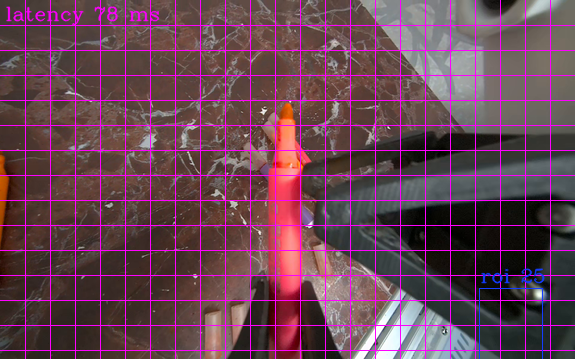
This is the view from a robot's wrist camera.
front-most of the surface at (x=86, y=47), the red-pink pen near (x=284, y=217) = The red-pink pen near (x=284, y=217)
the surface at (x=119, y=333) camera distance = 18.6 cm
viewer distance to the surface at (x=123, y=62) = 26.7 cm
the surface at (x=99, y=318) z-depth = 18.5 cm
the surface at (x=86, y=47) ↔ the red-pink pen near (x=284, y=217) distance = 35.4 cm
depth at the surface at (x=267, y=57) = 34.8 cm
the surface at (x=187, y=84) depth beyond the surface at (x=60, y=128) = 6.4 cm
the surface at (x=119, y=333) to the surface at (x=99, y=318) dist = 2.2 cm
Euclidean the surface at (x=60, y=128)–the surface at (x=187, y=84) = 14.5 cm
